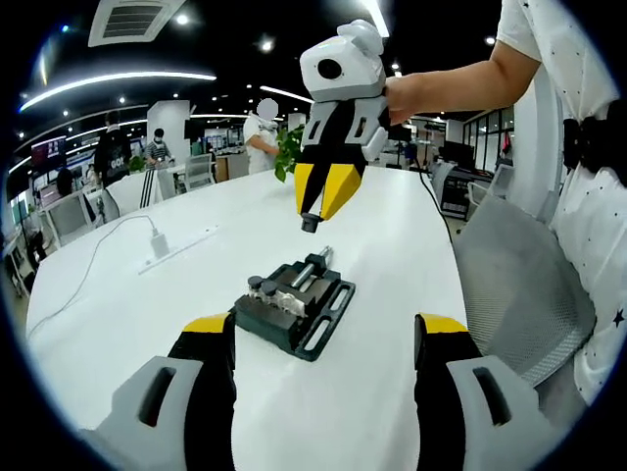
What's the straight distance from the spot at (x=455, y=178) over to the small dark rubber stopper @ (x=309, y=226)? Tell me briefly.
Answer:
I get 117.2 inches.
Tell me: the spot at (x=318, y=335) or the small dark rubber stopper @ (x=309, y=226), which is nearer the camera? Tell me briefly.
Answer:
The small dark rubber stopper @ (x=309, y=226) is in front.
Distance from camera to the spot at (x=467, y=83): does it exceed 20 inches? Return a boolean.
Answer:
False
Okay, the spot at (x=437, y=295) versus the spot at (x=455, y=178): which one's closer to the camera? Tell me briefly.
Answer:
The spot at (x=437, y=295).
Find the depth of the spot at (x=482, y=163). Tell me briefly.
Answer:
157.6 inches, roughly.
